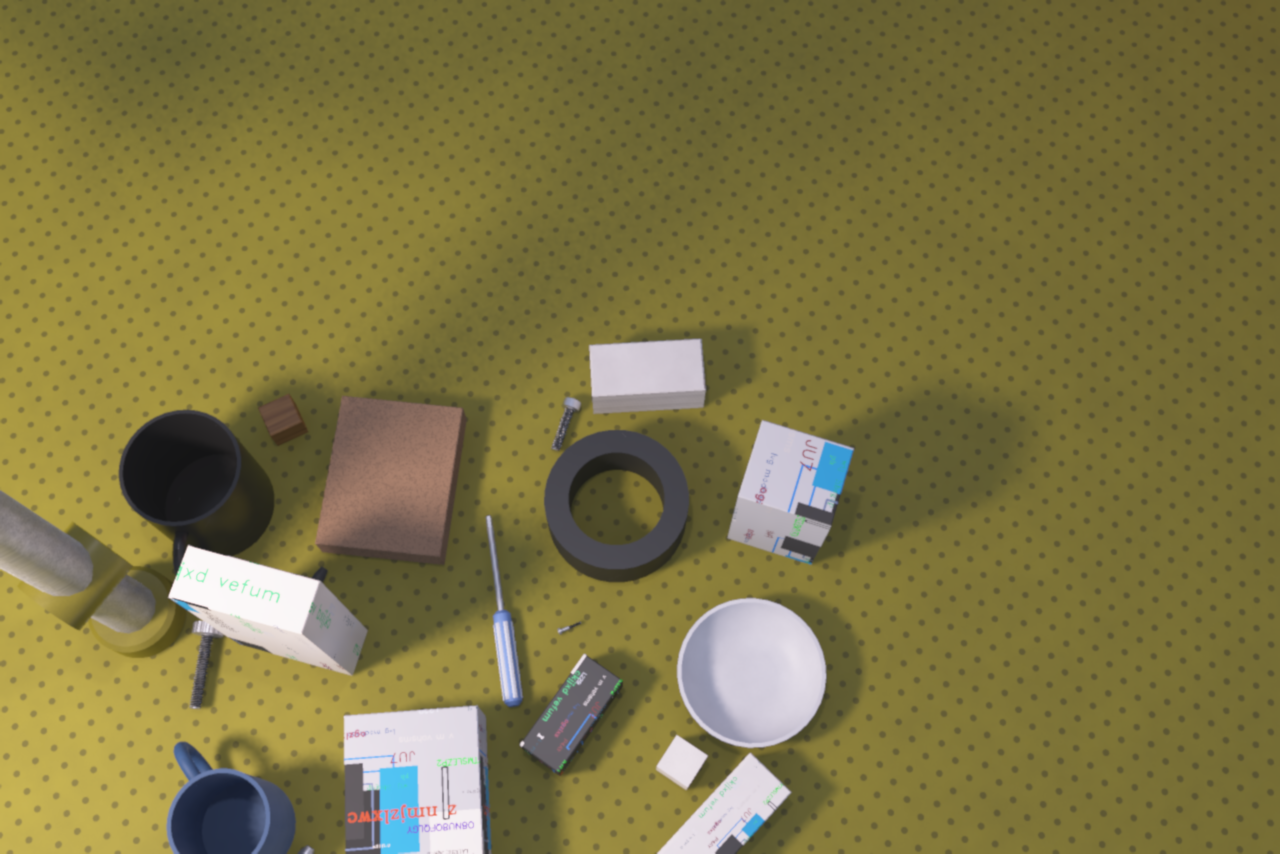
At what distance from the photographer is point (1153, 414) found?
3.902 ft

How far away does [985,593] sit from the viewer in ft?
3.739

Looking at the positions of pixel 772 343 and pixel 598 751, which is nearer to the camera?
pixel 598 751

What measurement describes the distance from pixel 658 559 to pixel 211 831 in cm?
39.7

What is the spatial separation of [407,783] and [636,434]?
0.320 metres

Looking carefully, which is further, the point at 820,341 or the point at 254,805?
the point at 820,341

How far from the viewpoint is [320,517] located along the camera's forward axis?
1.126 meters

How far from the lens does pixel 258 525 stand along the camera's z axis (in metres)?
1.133

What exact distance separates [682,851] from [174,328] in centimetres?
60.8

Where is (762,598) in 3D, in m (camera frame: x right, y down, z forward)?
(0.098, 0.138, 1.137)

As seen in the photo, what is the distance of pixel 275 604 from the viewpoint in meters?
0.950

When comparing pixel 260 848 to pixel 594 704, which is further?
pixel 594 704

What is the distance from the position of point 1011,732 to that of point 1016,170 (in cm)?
49.5

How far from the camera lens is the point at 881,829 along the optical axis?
1.080 meters

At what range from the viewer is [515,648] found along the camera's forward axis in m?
1.114

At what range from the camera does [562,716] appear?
1.074 meters

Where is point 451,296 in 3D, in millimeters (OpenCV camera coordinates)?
(-163, -113, 1221)

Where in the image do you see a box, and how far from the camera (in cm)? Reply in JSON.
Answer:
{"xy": [269, 609], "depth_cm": 94.9}
